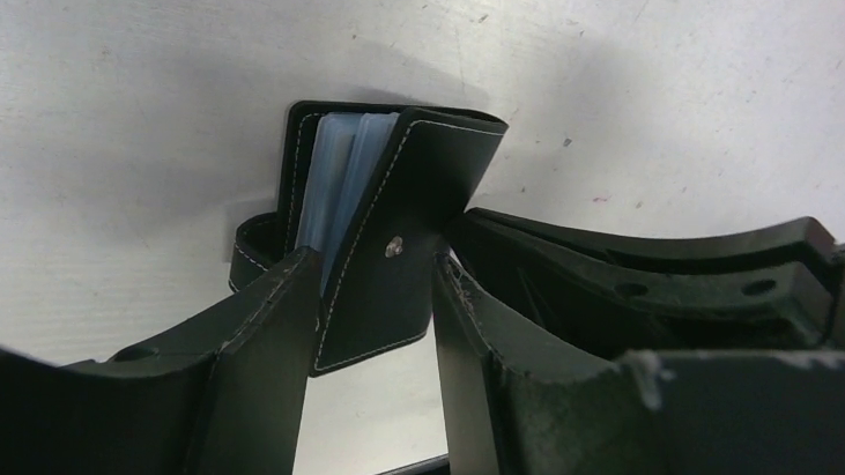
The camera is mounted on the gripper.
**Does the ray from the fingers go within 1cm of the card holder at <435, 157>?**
No.

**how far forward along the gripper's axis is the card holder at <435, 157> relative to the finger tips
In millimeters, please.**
Around 39mm forward.

